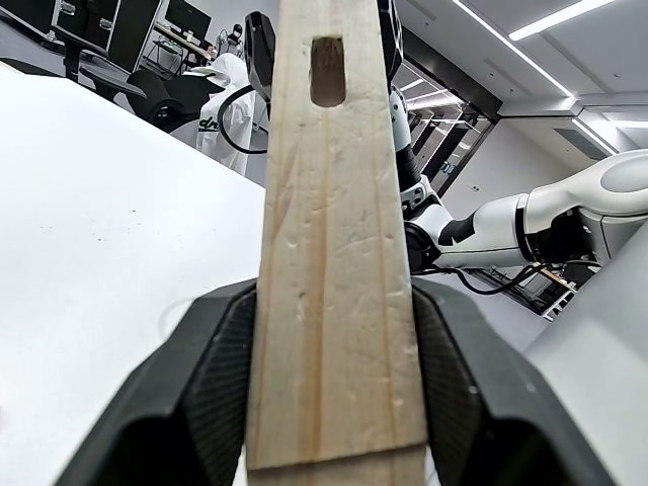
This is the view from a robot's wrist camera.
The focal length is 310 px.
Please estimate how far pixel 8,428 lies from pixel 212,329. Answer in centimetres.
They're about 20.0 cm apart.
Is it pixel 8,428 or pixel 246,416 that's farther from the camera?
Pixel 8,428 sits farther back.
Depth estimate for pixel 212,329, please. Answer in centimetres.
Somewhere near 6.4 cm.
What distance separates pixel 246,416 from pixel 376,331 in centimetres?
Looks like 3.6 cm.
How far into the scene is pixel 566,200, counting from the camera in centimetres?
It's about 30.0 cm away.
